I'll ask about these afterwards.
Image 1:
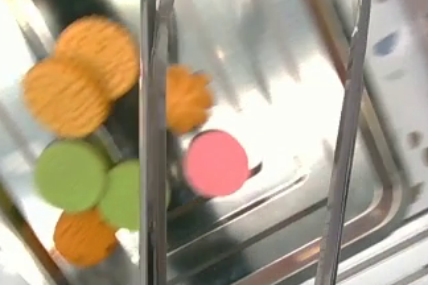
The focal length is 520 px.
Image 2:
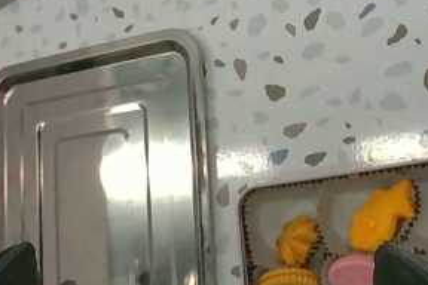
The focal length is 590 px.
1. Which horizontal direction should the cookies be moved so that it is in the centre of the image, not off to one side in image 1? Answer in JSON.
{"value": "right"}
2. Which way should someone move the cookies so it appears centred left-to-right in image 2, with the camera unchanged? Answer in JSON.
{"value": "left"}
